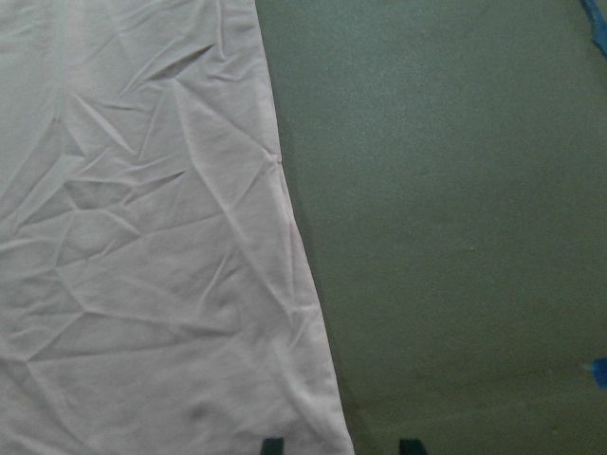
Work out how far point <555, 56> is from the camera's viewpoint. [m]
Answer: ~0.205 m.
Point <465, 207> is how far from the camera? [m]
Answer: ~0.187 m.
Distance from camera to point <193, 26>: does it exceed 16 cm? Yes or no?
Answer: Yes.
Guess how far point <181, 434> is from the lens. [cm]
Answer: ~17.2 cm.
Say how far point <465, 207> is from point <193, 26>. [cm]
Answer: ~17.4 cm.
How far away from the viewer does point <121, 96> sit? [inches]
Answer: ~9.1 in.
